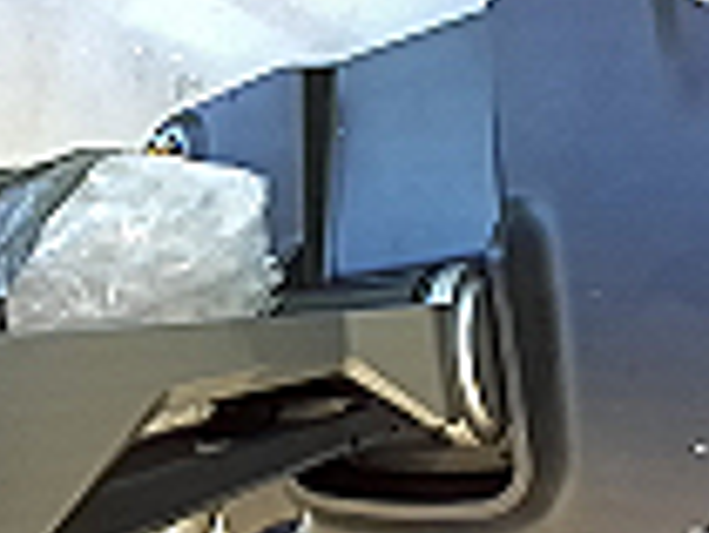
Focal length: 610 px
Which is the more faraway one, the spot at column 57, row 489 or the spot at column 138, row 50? spot at column 138, row 50
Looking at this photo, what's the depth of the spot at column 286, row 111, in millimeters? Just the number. 605
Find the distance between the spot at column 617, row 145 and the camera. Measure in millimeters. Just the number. 398
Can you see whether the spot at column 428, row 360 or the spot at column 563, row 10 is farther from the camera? spot at column 563, row 10
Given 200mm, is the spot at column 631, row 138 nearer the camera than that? no
